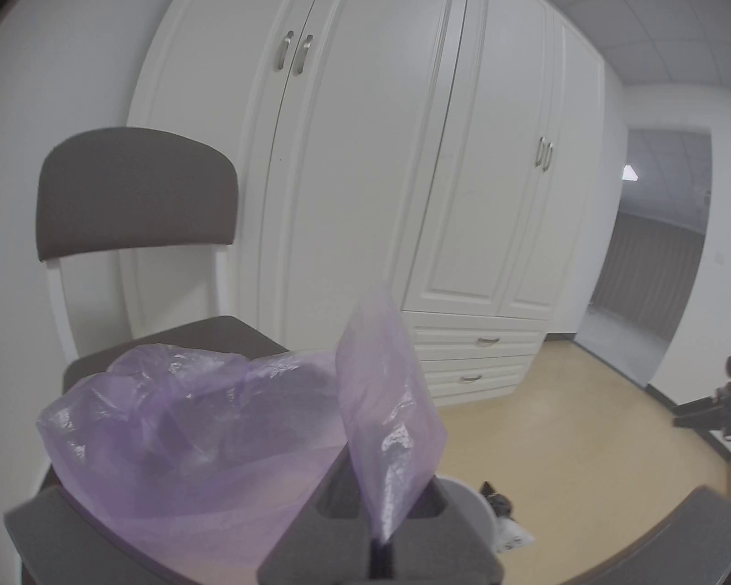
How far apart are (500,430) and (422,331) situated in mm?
599

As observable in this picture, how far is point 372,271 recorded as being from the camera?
62.8cm

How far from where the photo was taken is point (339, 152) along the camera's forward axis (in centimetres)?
50.5

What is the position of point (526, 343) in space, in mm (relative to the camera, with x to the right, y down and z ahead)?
(721, 224, 905)

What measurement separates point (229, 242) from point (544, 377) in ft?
5.903

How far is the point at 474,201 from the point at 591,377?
183.7 centimetres

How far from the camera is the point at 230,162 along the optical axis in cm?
42.3

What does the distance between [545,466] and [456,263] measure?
86.3 cm

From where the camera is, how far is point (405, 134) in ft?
1.699

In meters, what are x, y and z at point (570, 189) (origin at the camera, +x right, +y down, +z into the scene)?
(0.789, -0.415, 0.684)

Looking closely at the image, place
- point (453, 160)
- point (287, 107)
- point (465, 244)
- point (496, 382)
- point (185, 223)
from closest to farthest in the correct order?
point (185, 223), point (287, 107), point (453, 160), point (465, 244), point (496, 382)

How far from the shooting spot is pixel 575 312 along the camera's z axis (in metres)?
1.826

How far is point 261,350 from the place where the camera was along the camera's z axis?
394 millimetres

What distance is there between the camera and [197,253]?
0.495 meters

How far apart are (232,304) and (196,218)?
245 millimetres

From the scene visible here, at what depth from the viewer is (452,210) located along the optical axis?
0.617 m

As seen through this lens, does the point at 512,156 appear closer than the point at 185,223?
No

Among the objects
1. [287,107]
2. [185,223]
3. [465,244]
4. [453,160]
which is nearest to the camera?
[185,223]

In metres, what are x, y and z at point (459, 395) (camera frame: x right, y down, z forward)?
(0.404, 0.445, 0.916)

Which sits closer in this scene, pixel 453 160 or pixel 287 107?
pixel 287 107

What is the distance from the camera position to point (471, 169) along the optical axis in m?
0.584

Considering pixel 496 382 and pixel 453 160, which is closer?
pixel 453 160

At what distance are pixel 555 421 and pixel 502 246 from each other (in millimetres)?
945
